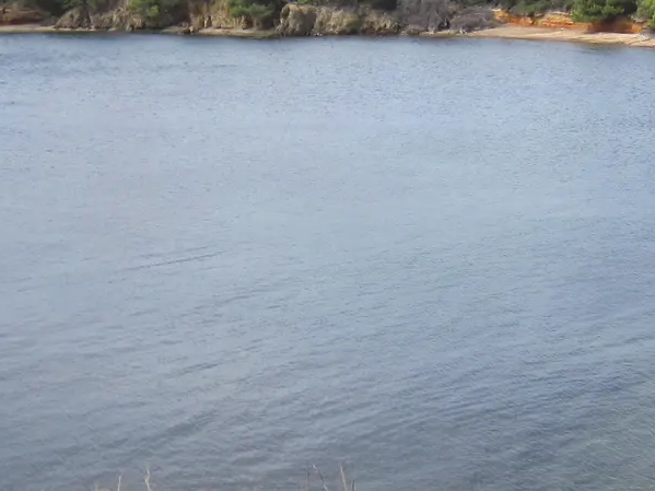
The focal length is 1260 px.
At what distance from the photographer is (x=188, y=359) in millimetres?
11755

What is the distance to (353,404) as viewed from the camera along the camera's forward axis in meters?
10.5

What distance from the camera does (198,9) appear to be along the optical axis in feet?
203

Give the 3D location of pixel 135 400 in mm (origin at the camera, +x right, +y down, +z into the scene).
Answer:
(-1595, 1291, 10667)

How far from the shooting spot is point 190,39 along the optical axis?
190 feet

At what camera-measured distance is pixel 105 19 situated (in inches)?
2464

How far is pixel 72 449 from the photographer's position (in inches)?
380

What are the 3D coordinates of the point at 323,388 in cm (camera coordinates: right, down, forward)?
(-3, 122, 1087)

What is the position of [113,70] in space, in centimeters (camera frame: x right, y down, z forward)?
(-736, -606, 4396)

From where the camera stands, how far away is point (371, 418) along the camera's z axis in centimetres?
1018

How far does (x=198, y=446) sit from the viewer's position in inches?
380

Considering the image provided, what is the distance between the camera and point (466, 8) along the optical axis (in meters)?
59.2
